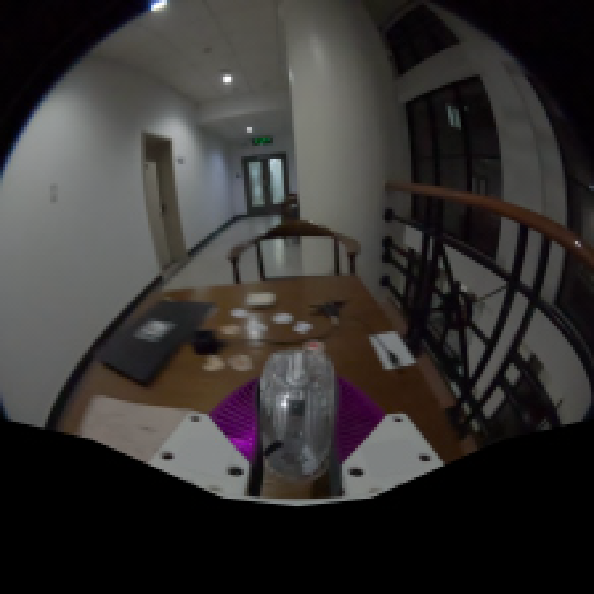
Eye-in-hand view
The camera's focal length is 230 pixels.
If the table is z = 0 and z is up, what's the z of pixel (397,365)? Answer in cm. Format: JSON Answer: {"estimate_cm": 0.0}
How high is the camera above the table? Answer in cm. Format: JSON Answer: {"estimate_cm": 29.9}
